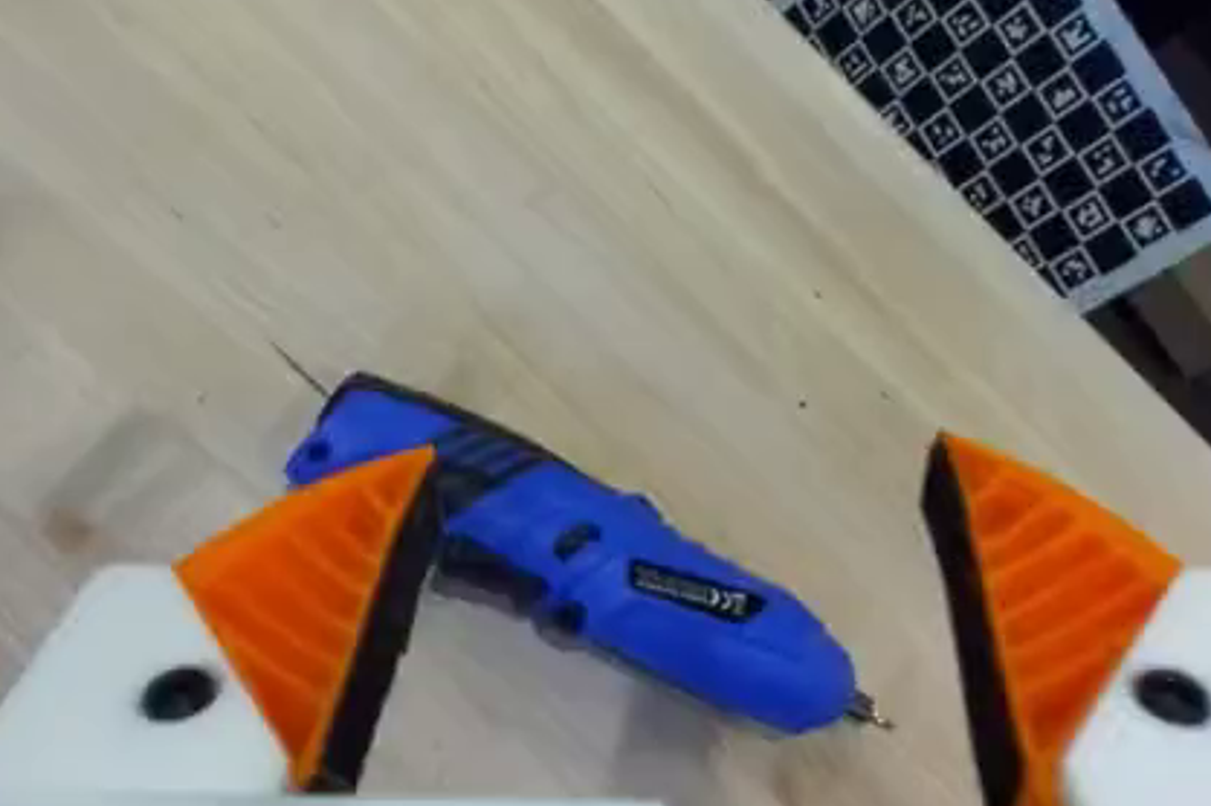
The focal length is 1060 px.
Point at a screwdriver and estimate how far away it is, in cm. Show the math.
Location: (575, 569)
Opposite edges: (566, 635), (634, 497)
Size in the image = sqrt((634 - 566)**2 + (635 - 497)**2) = 154 px
Physical size ~ 5.0 cm
Distance from the camera = focal length * physical size / size in the image = 1060 * 5.0 / 154 = 34.4 cm
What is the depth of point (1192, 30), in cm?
258.7
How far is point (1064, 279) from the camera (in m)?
1.456
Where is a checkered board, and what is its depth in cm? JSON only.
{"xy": [1003, 82], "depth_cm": 142.0}
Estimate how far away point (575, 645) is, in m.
0.371
